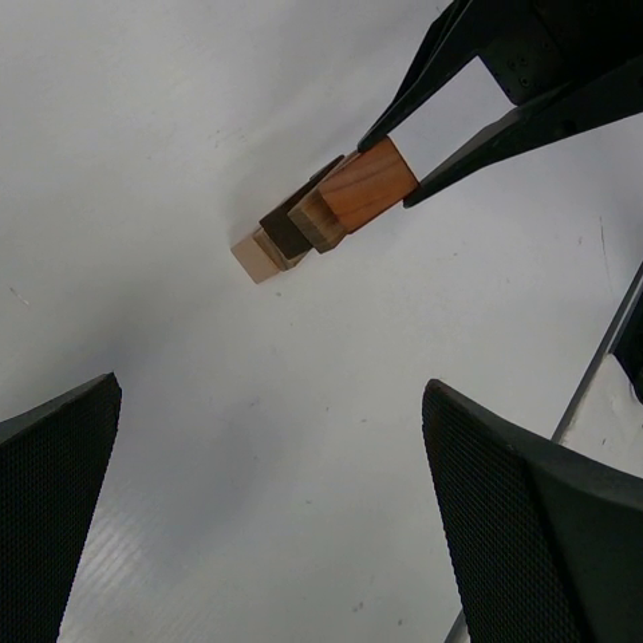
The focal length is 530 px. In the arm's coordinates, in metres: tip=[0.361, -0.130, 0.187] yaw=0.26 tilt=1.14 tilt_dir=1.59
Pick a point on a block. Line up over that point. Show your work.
Block: at (375, 180)
Going straight down, the gripper lands at: (134, 408)
Offset right in the image ≈ 0.082 m
Offset up in the image ≈ 0.109 m
Image right, in the arm's axes = (cos(yaw), sin(yaw)) = (cos(0.26), sin(0.26)) = (0.966, 0.257)
Image up, in the arm's axes = (-sin(yaw), cos(yaw)) = (-0.257, 0.966)
Move = offset right × image right + offset up × image up = 0.082 × (0.966, 0.257) + 0.109 × (-0.257, 0.966) = (0.051, 0.126) m
New position = tip + move = (0.361, -0.130) + (0.051, 0.126) = (0.412, -0.004) m
Length of the move = √(0.051² + 0.126²) = 0.136 m
Lined up to begin with (within 0.02 m)? 0.136 ≥ 0.02, so no
